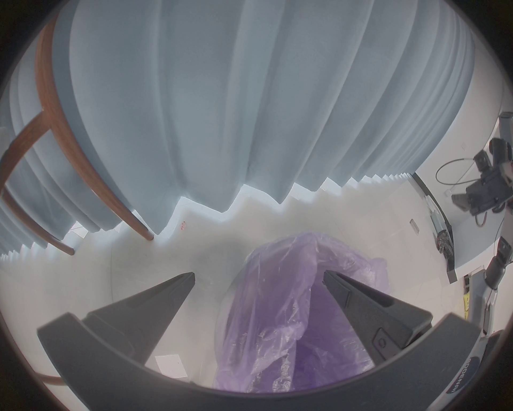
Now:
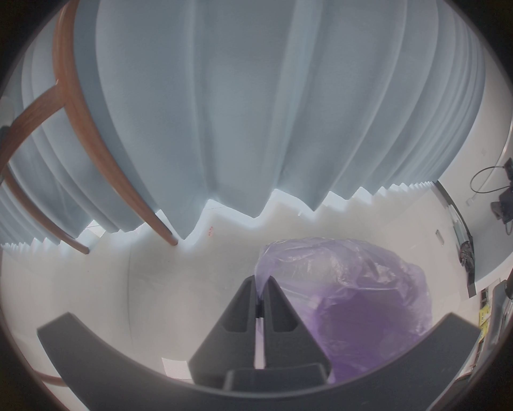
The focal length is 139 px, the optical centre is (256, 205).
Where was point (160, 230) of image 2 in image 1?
[137, 227]
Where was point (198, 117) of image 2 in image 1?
[164, 122]
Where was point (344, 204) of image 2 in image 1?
[311, 196]
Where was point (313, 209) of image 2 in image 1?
[279, 202]
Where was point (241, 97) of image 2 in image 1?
[198, 105]
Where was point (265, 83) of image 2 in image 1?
[217, 92]
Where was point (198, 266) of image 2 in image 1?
[173, 258]
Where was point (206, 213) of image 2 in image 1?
[179, 209]
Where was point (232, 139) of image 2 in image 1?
[194, 142]
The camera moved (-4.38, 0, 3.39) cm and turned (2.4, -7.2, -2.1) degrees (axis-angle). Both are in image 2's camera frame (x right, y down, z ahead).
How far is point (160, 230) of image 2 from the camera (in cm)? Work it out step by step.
In image 1: (137, 227)
Lens distortion: too large to triangulate
Depth by eye ≈ 26.8 cm
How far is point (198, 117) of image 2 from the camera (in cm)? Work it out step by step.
In image 1: (164, 122)
Lens distortion: too large to triangulate
Depth by eye ≈ 22.5 cm
